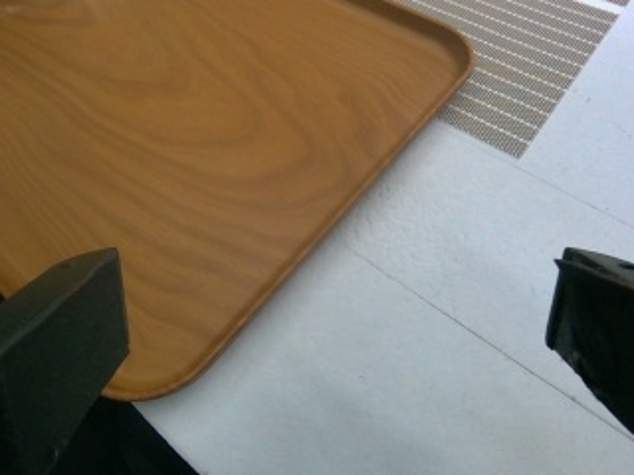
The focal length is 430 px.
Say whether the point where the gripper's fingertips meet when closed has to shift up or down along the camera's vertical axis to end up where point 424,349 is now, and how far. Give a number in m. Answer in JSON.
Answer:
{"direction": "down", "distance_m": 0.039}

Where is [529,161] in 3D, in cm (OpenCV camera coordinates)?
(10.9, -3.9, 22.6)

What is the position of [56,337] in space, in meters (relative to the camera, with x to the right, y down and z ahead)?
(-0.040, 0.015, 0.064)

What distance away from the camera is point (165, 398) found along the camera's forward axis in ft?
0.536

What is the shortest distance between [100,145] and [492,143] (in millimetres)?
208

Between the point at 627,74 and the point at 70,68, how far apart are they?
332 millimetres

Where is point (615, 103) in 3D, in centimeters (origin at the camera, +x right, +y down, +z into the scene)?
(16.7, -7.5, 24.9)

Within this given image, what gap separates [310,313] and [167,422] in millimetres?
69

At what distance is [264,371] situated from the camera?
17.0 cm

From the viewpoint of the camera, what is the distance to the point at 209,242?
0.195m

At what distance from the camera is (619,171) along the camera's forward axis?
0.225 meters

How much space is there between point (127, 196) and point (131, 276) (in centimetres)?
4.4

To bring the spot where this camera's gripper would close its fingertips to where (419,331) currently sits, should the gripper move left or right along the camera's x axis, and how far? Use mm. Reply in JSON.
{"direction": "right", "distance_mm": 39}

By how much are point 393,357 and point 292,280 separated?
53 mm

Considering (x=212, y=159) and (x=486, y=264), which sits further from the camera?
(x=212, y=159)

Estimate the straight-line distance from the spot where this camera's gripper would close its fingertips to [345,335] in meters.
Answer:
0.074

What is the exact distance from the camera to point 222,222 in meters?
0.201

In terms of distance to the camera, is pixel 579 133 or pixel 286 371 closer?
pixel 286 371

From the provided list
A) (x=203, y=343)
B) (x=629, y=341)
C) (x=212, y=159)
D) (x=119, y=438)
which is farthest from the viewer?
(x=212, y=159)

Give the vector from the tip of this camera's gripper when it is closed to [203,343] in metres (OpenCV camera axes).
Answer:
(-0.050, 0.037, 0.060)

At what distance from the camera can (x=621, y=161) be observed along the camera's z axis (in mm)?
228

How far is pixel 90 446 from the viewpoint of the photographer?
14.5 cm

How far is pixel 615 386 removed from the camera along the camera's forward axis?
0.081m

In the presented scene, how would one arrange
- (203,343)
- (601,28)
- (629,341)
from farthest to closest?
(601,28) → (203,343) → (629,341)

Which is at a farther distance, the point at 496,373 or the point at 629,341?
the point at 496,373

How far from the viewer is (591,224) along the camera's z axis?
0.684 ft

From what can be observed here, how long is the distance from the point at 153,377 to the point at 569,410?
0.524 ft
